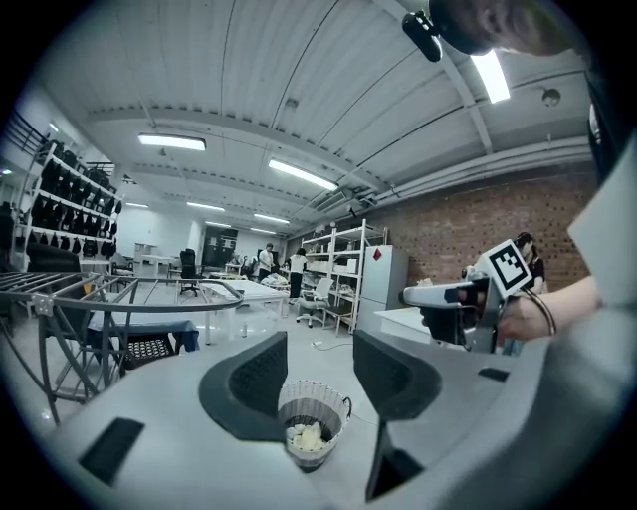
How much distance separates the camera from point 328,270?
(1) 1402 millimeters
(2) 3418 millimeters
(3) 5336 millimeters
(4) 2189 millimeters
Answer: (2)
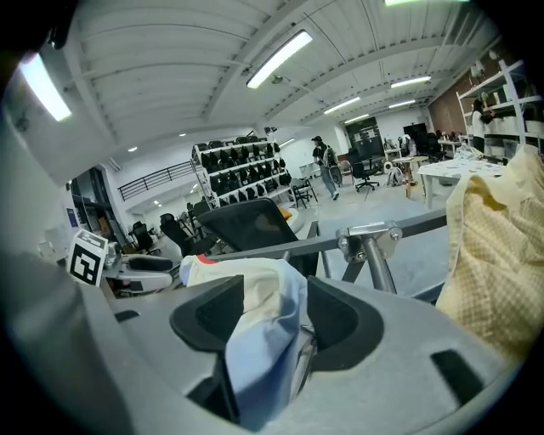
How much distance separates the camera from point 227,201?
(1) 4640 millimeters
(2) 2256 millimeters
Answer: (2)
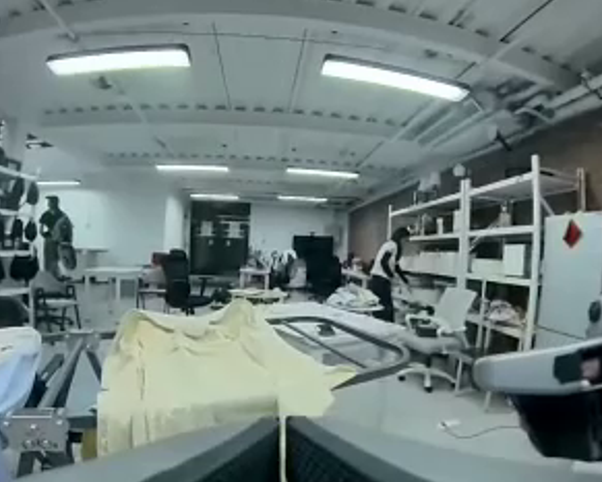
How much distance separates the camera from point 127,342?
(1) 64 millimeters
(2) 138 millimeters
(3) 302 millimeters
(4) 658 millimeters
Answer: (4)
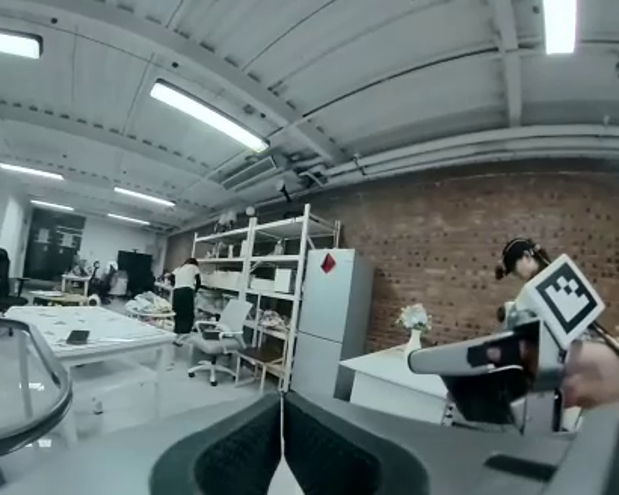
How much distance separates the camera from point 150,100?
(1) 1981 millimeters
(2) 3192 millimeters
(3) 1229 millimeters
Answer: (1)
